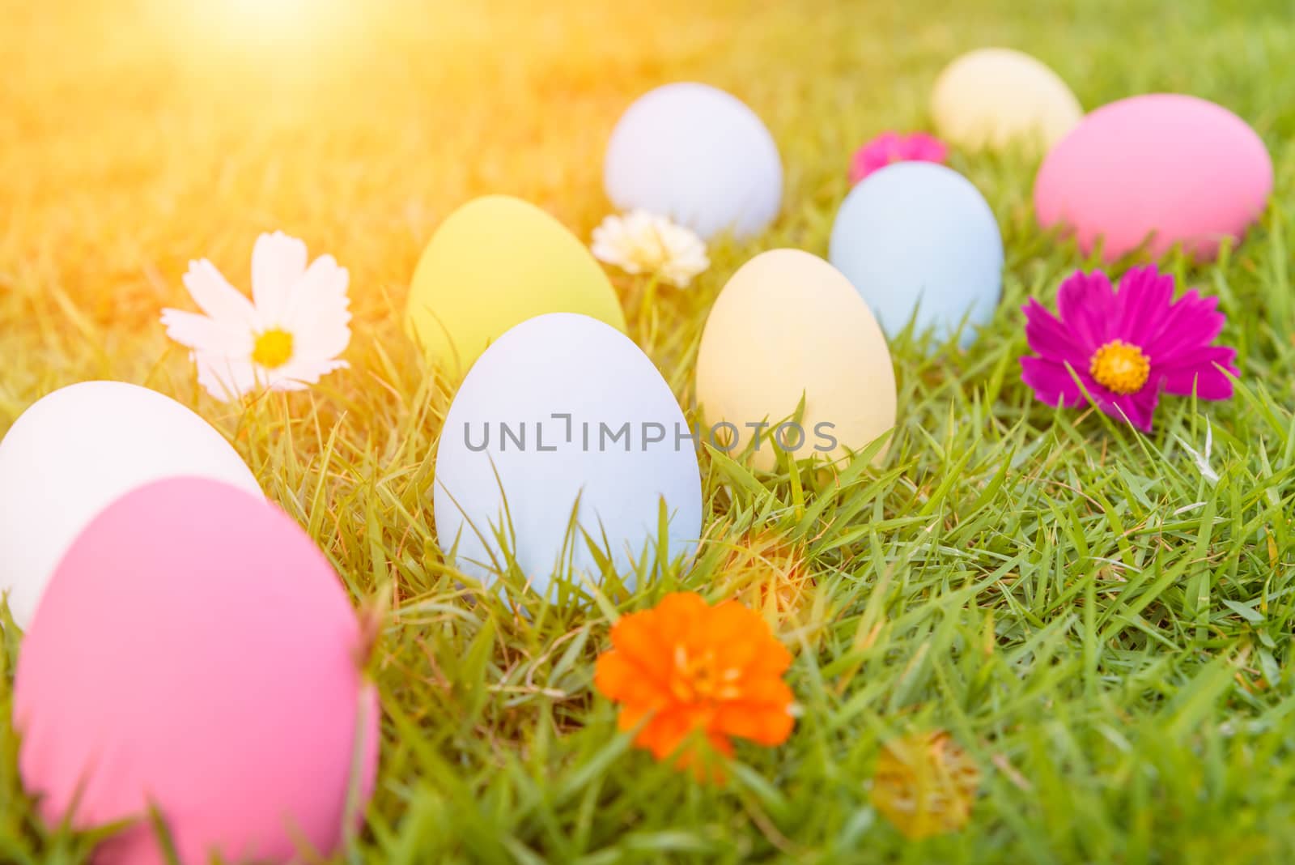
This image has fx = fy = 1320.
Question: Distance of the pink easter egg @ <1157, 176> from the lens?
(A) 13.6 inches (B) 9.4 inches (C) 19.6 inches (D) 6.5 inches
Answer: (A) 13.6 inches

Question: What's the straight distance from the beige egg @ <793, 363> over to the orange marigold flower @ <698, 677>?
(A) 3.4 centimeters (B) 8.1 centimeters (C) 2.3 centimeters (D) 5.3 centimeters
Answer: (B) 8.1 centimeters

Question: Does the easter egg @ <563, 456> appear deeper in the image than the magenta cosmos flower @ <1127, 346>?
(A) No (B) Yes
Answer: (A) No

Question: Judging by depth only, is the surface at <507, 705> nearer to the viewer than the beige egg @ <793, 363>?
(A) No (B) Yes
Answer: (B) Yes

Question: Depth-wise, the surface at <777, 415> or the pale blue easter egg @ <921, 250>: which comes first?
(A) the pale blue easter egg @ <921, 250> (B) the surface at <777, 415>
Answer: (B) the surface at <777, 415>

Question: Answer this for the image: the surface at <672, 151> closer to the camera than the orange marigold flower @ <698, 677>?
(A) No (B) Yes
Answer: (A) No

